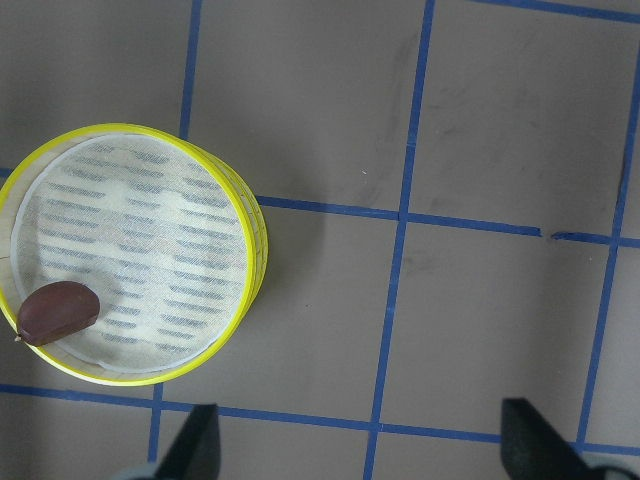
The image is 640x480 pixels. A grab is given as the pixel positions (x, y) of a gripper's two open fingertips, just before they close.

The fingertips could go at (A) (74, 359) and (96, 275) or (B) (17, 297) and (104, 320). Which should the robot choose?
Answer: B

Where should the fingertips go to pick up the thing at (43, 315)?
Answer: [[42, 272], [79, 343]]

